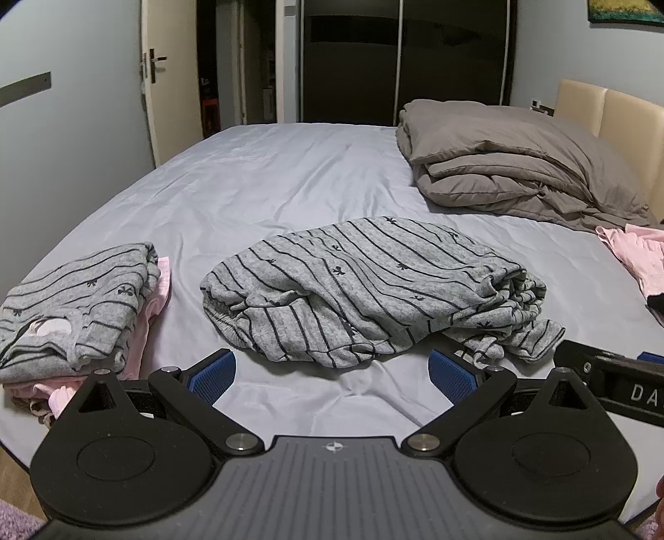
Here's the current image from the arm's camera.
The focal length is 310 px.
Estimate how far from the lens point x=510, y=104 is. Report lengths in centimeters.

About 200.0 cm from the camera.

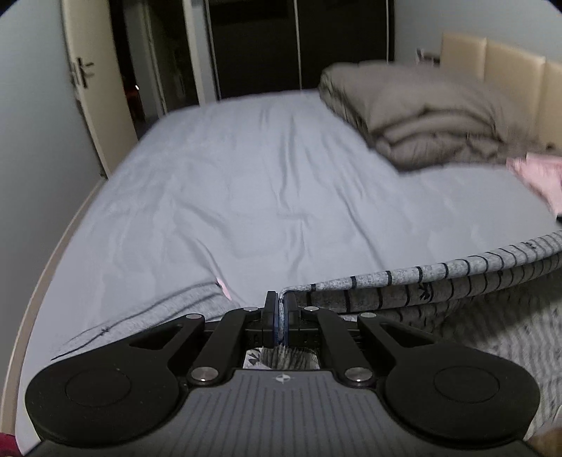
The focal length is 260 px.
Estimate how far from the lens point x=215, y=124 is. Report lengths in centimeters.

About 101.8 cm from the camera.

